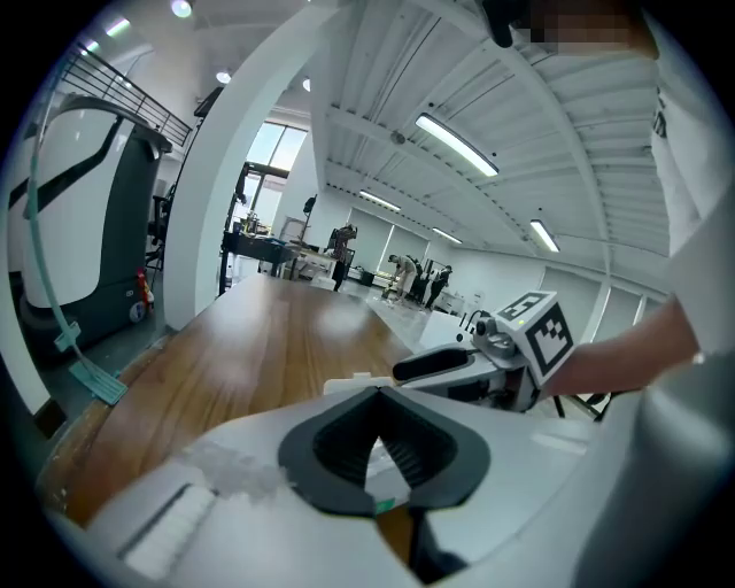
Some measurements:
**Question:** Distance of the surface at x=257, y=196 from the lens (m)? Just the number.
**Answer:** 4.57

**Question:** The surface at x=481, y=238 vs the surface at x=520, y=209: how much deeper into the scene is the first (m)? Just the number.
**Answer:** 2.07

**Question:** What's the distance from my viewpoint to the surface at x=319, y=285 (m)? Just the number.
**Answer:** 2.78

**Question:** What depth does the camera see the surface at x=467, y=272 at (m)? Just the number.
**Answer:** 4.71

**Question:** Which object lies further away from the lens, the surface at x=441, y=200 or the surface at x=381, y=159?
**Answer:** surface at x=441, y=200

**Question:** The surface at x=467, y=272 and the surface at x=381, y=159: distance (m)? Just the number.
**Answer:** 3.78

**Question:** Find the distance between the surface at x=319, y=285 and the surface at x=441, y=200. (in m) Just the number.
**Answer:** 3.23

